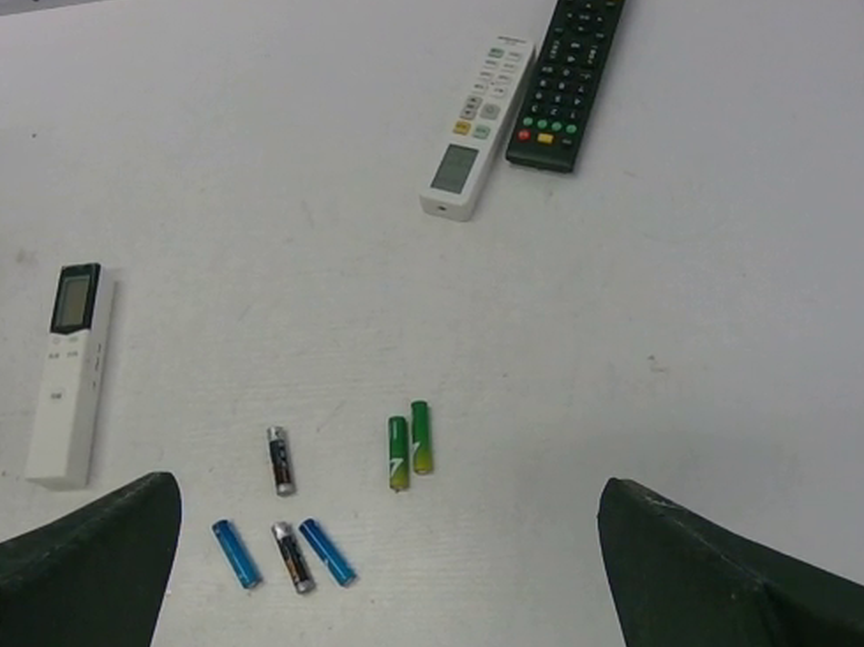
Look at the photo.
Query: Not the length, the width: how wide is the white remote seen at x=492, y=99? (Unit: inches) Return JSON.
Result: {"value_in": 1.5}
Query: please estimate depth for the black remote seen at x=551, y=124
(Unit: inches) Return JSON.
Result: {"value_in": 18.3}
